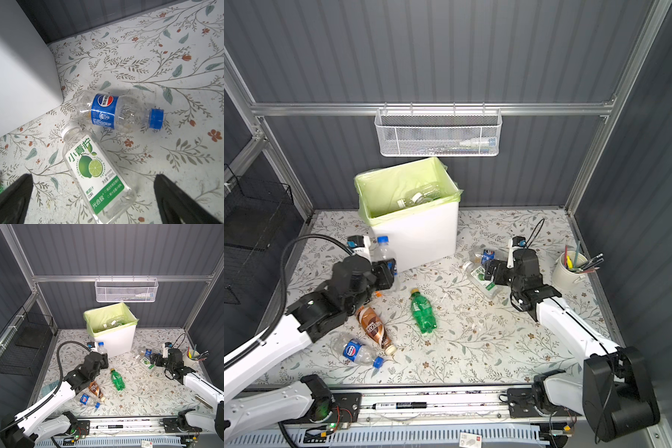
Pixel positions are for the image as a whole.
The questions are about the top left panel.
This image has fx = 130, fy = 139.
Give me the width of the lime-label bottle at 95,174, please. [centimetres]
6.2 centimetres
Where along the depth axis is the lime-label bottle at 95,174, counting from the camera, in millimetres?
186 millimetres
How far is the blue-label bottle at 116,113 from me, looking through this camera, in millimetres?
199 millimetres
